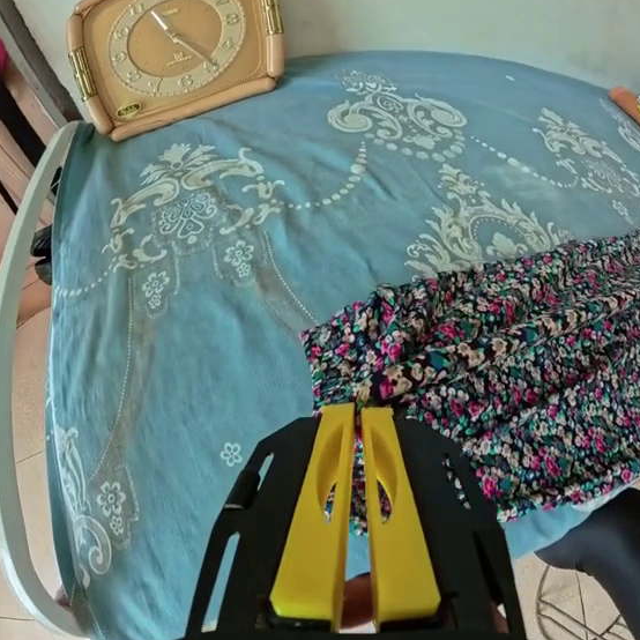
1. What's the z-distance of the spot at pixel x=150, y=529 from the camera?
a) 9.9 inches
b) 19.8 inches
a
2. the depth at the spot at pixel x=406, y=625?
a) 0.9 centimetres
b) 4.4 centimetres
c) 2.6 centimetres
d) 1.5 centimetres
b
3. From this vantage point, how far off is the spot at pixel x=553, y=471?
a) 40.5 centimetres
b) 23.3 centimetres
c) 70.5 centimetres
b
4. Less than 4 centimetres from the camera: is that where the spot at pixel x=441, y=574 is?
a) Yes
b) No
b
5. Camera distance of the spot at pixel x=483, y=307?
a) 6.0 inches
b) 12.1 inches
b
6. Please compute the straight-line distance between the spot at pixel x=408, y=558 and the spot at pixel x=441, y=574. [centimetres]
0.9 centimetres.
